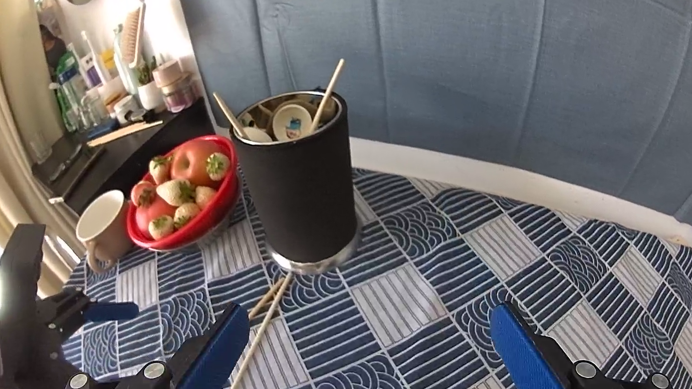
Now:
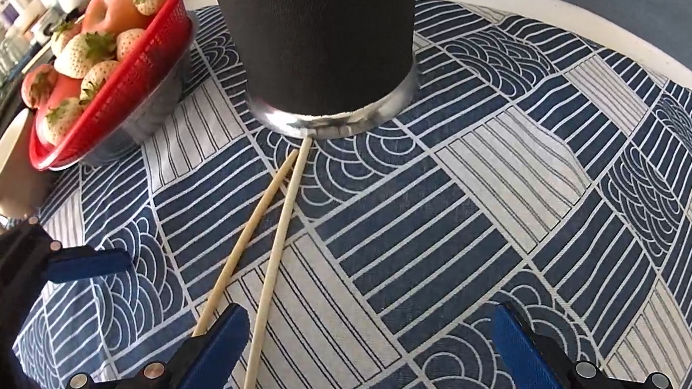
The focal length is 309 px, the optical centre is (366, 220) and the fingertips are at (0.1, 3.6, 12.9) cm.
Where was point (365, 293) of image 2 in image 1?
[299, 349]
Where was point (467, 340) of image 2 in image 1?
[341, 380]
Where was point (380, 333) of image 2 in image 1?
[301, 368]
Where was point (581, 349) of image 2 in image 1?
out of view
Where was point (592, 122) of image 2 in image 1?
[466, 275]
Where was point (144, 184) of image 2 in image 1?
[202, 274]
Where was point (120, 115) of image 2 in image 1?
[195, 236]
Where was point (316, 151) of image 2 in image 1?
[293, 280]
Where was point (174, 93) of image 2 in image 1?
[225, 224]
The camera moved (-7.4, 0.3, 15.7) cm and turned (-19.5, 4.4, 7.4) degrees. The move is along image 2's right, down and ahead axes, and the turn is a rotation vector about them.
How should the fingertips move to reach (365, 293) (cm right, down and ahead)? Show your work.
In image 1: (299, 349)
Lens distortion: too large to triangulate
Depth by eye ~ 13.3 cm
Right of the camera = (x - centre x) * depth / focal length = (365 - 366) * 13.3 / 309 = 0.0 cm
Down from the camera = (y - centre y) * depth / focal length = (293 - 220) * 13.3 / 309 = 3.1 cm
Offset = (right, down, depth) - fingertips = (0.0, 3.1, 13.3) - (0.1, 3.6, 12.9) = (-0.1, -0.5, 0.4) cm
If I closed now, would that point be between the fingertips? yes
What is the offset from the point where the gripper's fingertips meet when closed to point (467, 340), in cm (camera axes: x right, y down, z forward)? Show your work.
In image 1: (341, 380)
Lens distortion: too large to triangulate
Depth by eye ~ 12.2 cm
Right of the camera ~ 4.4 cm
Down from the camera ~ 5.2 cm
Offset = (right, down, depth) - fingertips = (4.4, 5.2, 12.2) - (0.1, 3.6, 12.9) = (4.3, 1.6, -0.7) cm
If I closed now, would that point be between the fingertips? maybe
